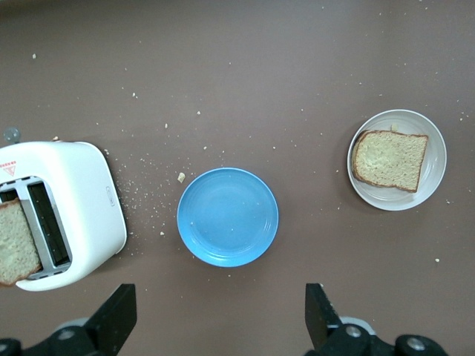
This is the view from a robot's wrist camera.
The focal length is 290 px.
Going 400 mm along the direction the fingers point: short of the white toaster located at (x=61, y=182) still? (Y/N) N
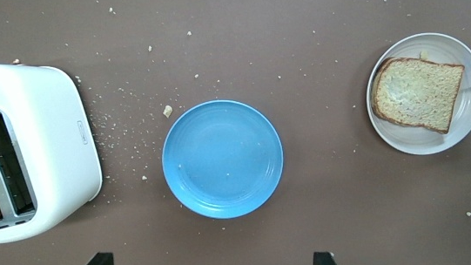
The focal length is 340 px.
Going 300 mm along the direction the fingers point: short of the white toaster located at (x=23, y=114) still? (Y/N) N
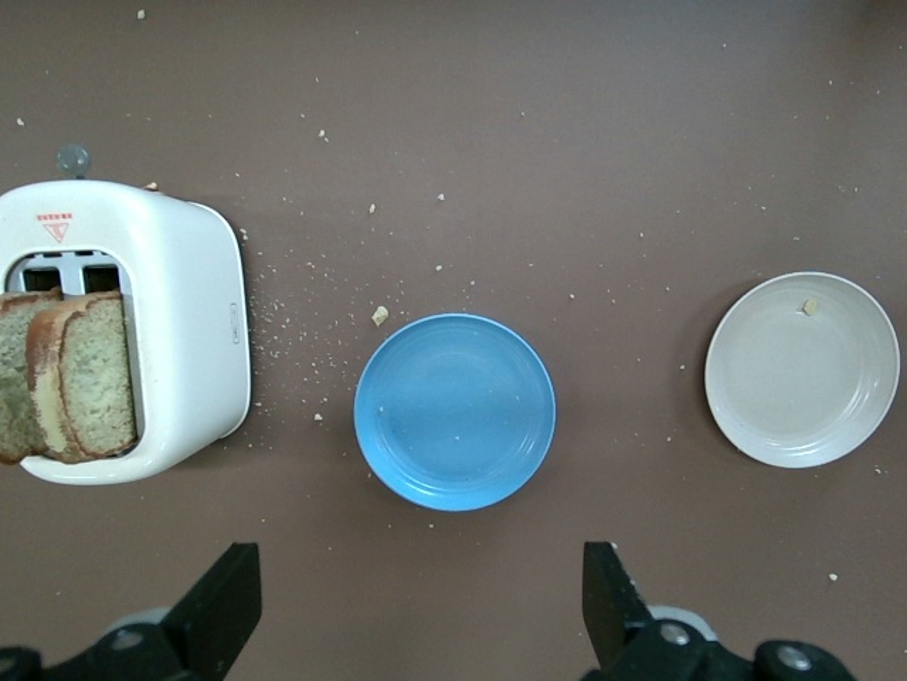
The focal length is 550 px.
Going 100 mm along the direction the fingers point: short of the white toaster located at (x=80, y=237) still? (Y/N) Y
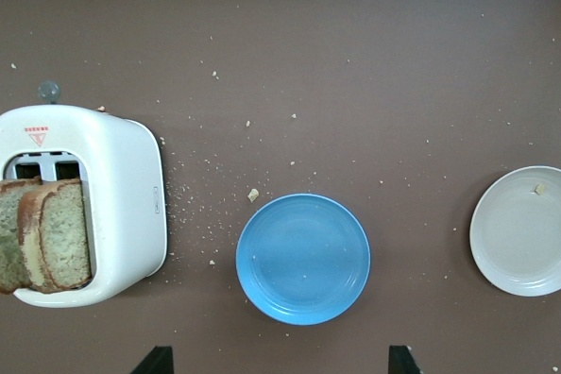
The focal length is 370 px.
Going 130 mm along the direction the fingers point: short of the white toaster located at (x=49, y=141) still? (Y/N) Y
